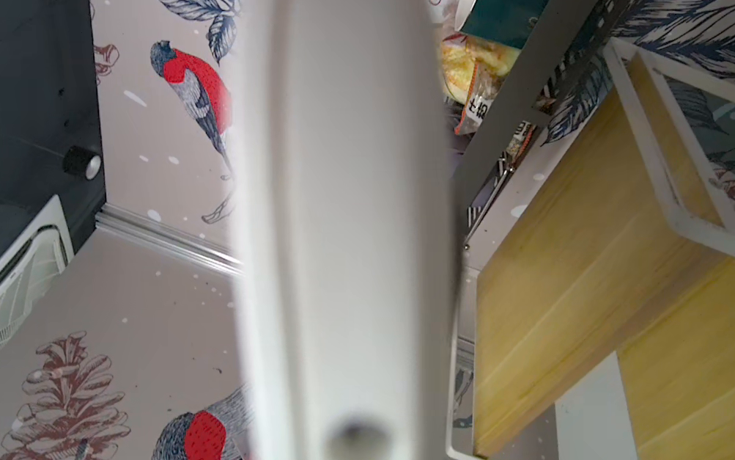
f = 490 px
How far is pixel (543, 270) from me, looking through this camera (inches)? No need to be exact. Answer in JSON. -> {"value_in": 17}
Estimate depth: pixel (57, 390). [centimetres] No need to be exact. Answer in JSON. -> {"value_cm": 75}
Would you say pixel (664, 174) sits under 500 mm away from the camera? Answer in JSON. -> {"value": true}
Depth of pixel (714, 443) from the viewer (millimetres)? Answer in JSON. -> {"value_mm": 412}
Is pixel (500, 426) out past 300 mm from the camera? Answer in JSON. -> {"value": true}
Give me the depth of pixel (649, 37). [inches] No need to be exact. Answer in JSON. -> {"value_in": 23}
